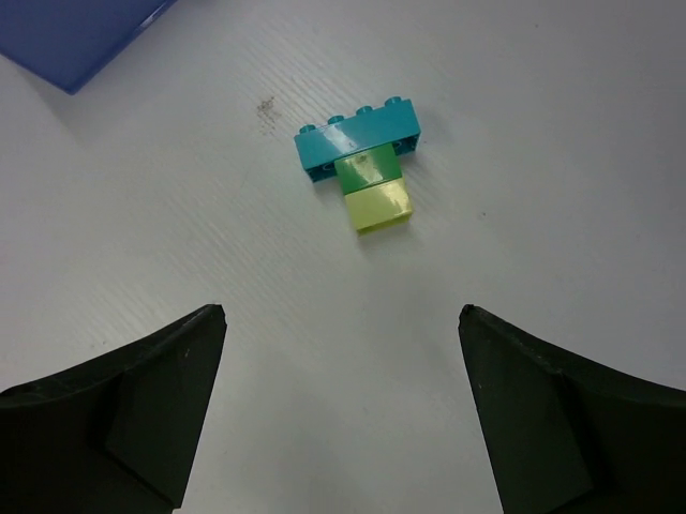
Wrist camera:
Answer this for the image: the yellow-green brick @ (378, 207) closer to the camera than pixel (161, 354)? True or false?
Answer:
false
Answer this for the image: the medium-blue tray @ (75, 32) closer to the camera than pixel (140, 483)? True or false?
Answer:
false
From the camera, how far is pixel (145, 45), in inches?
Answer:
10.3 in
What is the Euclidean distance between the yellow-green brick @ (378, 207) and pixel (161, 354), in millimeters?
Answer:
137 mm
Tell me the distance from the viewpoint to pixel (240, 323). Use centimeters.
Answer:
24.6 cm
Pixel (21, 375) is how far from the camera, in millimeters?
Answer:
256 mm
